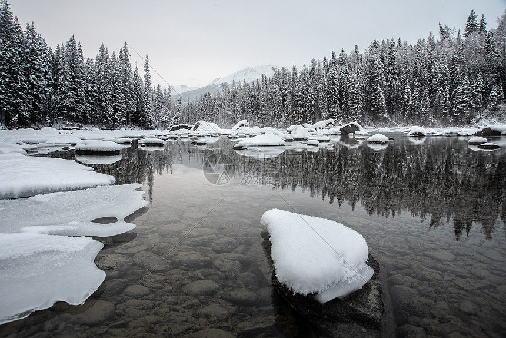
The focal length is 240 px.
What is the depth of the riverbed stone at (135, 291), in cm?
258.6
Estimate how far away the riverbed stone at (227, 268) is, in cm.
307.4
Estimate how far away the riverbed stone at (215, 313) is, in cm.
234.4
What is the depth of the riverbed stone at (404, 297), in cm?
252.5
